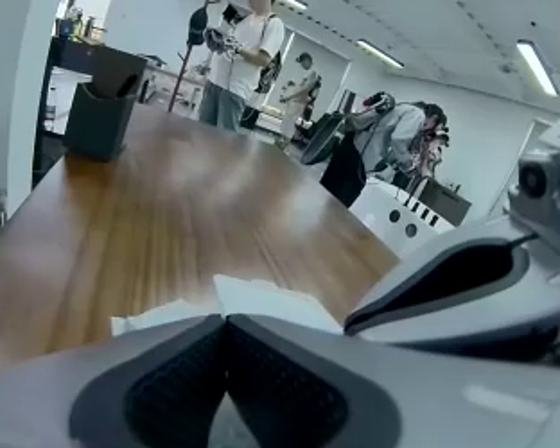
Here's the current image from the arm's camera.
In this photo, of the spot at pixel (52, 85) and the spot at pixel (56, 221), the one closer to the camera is the spot at pixel (56, 221).
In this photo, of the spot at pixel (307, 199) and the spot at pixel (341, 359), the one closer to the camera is the spot at pixel (341, 359).
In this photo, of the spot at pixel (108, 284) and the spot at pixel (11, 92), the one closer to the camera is the spot at pixel (108, 284).
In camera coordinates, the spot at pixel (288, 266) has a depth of 13.4 in.
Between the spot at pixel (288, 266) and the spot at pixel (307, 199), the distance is 11.2 in.
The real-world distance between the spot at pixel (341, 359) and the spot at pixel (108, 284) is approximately 7.3 in.
